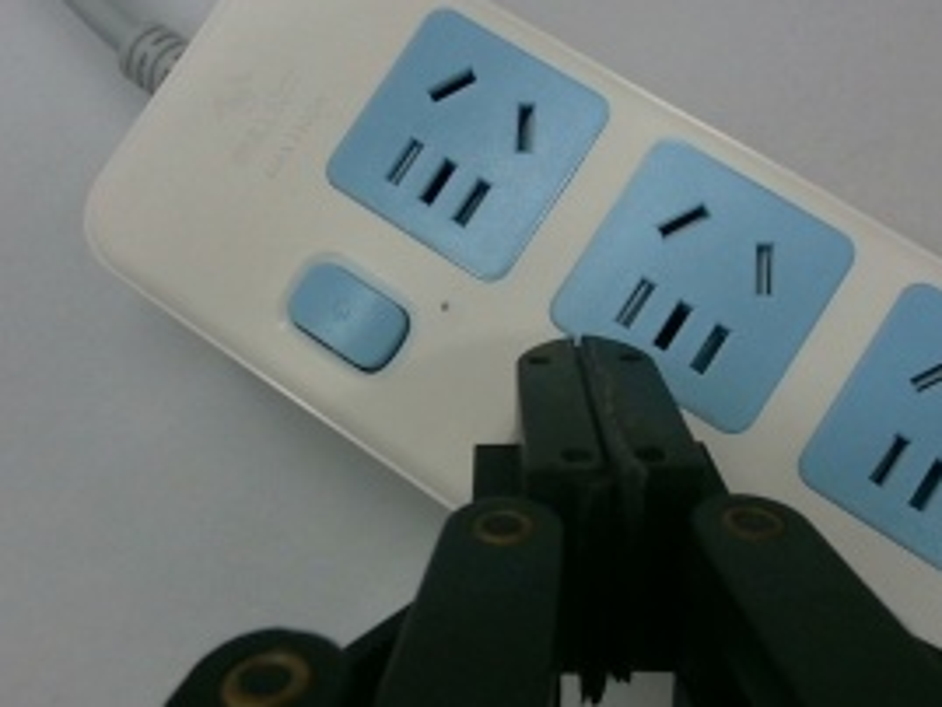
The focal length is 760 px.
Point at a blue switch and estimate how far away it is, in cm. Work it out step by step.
Location: (344, 313)
Edges: (302, 285), (398, 349)
Span in pixels = √((398 − 302)² + (349 − 285)²) = 115 px
Physical span ≈ 1.8 cm
Distance = focal length × physical span ÷ span in pixels = 760 × 1.8 ÷ 115 = 11.9 cm
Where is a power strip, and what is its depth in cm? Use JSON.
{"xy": [400, 201], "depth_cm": 11.9}
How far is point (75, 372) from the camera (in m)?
0.151
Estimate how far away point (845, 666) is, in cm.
5.3
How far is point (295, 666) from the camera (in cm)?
5.7
